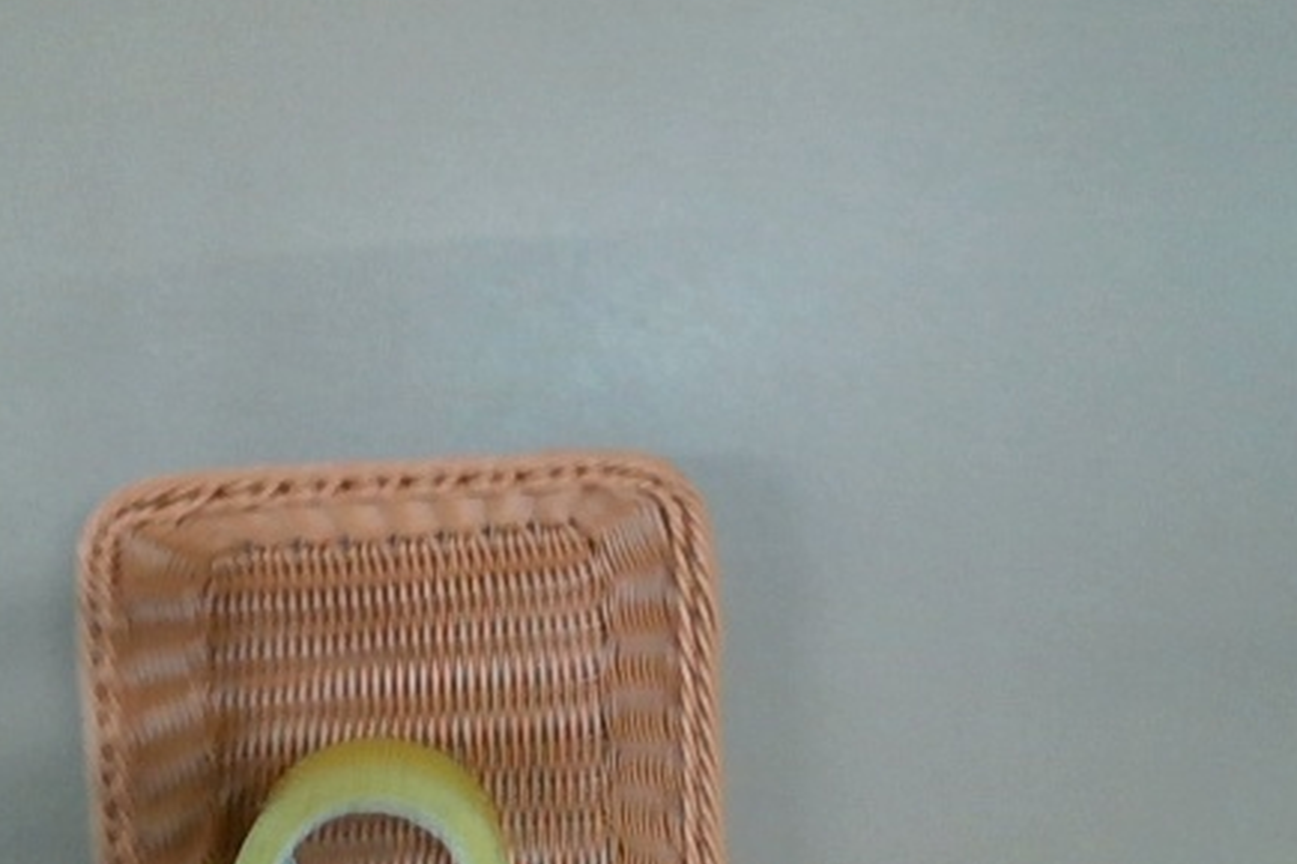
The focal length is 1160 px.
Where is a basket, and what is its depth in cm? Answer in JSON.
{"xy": [503, 614], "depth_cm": 50.6}
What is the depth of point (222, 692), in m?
0.50
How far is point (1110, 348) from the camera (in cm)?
52.5
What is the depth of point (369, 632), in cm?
50.4
